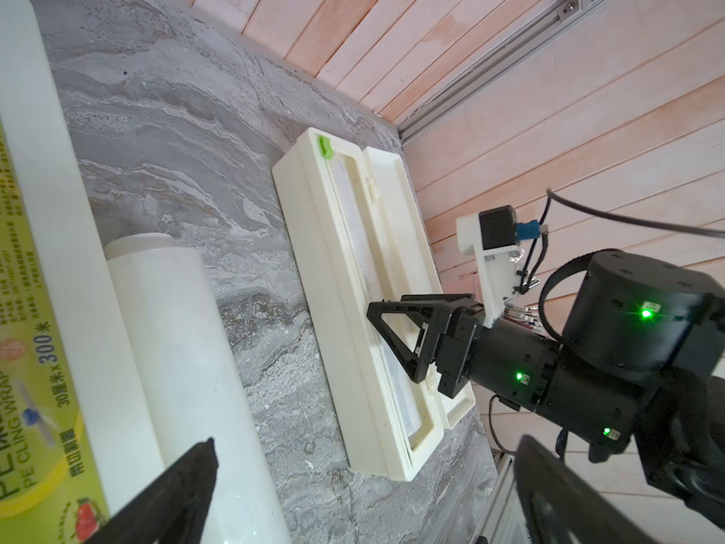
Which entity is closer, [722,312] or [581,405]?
[722,312]

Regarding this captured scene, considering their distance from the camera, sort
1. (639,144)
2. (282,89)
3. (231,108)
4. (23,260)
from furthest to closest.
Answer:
1. (639,144)
2. (282,89)
3. (231,108)
4. (23,260)

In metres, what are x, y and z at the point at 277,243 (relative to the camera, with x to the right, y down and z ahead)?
(-0.094, -0.028, 0.335)

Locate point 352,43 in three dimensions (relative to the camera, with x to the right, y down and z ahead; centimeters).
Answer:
(-1.5, -33.4, 48.4)

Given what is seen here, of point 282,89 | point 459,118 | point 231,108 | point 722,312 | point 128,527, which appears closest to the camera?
point 128,527

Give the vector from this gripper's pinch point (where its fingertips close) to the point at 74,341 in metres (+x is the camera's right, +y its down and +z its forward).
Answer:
(-0.122, -0.025, 0.034)

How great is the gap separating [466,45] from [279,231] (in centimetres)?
49.4

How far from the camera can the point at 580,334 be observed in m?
0.201

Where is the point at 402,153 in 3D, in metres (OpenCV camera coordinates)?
(0.084, -0.234, 0.654)

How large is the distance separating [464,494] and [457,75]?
0.716m

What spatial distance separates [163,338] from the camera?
170 mm

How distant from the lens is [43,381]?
0.389ft

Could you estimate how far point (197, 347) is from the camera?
0.183 m

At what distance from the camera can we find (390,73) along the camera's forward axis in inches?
22.25

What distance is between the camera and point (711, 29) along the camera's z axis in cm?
45.3

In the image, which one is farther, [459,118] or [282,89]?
[459,118]

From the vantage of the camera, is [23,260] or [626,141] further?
[626,141]

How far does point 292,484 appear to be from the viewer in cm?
27.1

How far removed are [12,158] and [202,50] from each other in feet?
0.893

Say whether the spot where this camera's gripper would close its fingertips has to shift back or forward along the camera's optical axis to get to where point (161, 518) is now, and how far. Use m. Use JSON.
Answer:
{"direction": "back", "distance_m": 0.026}

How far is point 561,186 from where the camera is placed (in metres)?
0.576

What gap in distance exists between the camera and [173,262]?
18.8 cm

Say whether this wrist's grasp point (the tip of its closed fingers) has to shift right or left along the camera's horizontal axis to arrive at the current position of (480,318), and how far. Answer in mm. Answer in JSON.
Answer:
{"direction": "right", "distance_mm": 91}

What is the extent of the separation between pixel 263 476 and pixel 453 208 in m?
0.624

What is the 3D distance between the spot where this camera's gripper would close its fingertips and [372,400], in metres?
0.211

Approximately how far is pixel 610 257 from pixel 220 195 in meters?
0.323

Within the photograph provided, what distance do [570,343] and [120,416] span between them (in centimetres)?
26.1
